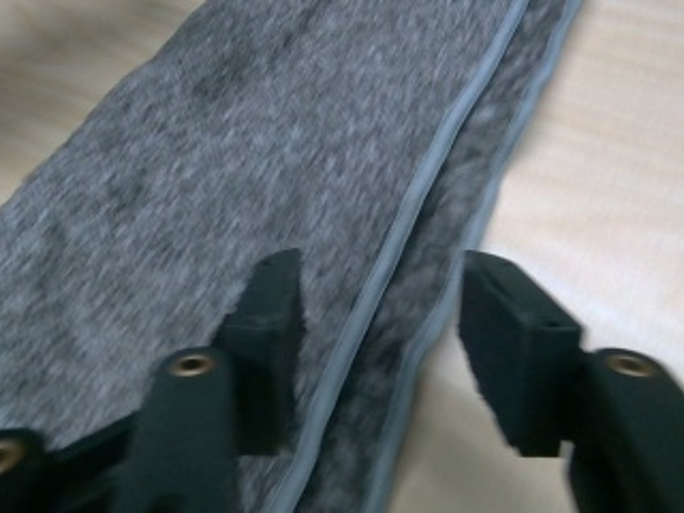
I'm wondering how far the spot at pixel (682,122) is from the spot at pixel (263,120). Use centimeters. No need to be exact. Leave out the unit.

15

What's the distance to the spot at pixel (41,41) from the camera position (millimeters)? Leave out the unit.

222

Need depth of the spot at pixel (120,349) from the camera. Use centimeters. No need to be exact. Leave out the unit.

14

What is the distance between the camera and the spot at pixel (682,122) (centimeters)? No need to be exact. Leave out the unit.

16

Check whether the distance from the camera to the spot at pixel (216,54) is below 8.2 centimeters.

no

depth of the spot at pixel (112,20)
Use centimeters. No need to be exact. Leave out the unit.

22

